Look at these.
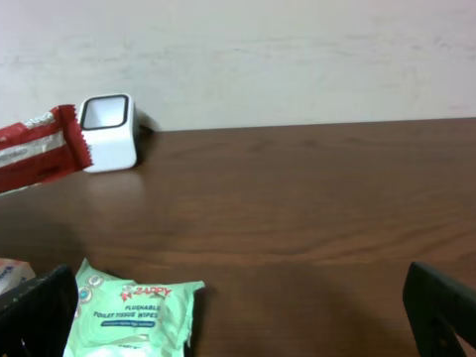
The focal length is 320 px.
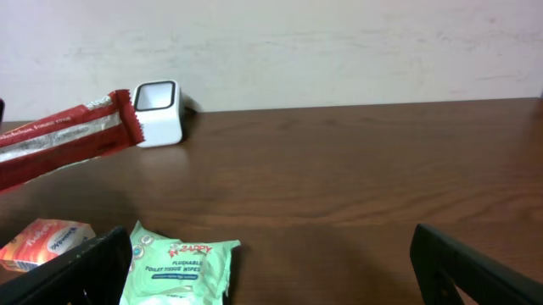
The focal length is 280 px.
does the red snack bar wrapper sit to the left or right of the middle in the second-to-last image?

Left.

